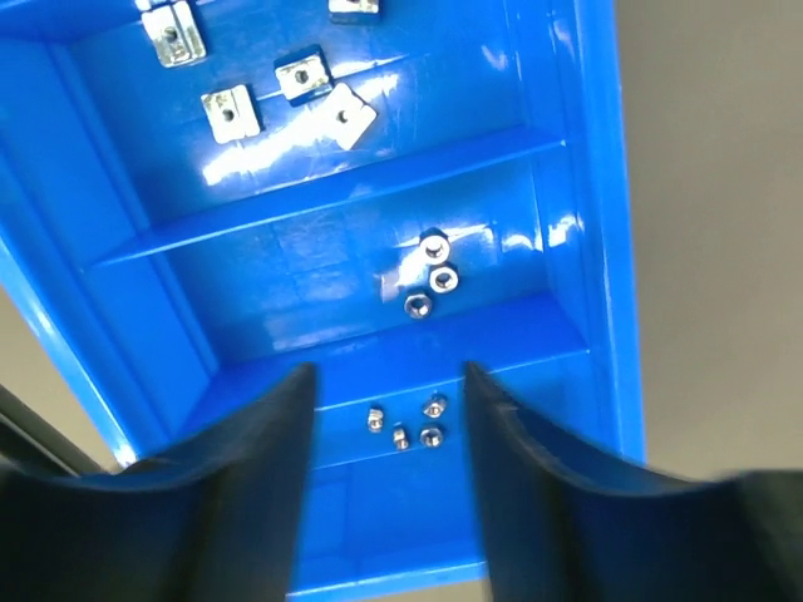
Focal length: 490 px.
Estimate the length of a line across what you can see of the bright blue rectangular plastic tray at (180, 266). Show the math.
Real span ≈ 20.7 cm
Edge pixels: (14, 299), (634, 299)
Span in pixels = 634 - 14 = 620 px
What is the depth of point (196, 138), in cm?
21.7
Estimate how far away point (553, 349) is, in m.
0.202
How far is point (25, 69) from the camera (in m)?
0.180
